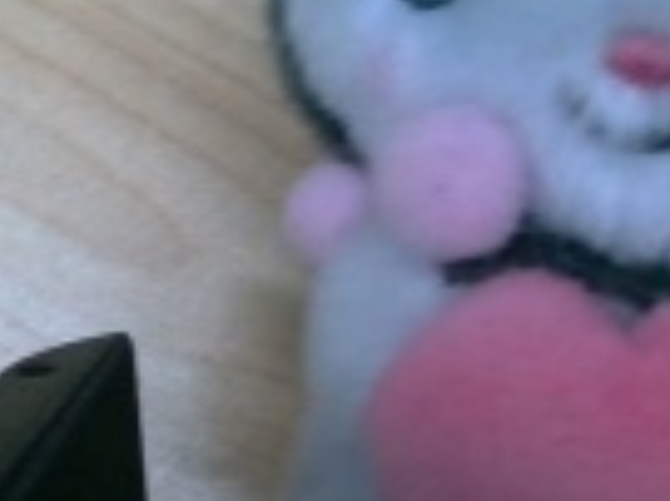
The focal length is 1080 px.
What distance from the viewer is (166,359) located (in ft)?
0.392

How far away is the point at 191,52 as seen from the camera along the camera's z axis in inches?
4.66

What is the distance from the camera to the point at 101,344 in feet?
0.311

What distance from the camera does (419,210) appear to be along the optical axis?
72 mm

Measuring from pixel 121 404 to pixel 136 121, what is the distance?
0.038 metres

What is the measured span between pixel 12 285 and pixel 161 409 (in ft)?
0.070

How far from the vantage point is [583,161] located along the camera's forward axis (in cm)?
8.6

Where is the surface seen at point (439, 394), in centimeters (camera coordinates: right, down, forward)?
(0.7, 1.0, 7.1)

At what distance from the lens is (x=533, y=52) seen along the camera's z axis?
0.273 ft

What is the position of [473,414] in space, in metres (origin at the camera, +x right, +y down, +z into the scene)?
(0.010, 0.012, 0.077)

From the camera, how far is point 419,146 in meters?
0.075

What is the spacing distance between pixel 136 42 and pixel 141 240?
2.1cm

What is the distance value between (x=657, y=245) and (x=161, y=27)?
0.060 meters

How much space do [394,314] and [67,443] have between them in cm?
2.7

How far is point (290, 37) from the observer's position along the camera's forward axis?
9.0 cm

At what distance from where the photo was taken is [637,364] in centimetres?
8.1

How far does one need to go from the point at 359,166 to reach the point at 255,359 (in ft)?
0.144

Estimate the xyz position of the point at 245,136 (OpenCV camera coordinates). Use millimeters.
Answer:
(-9, -12, 118)
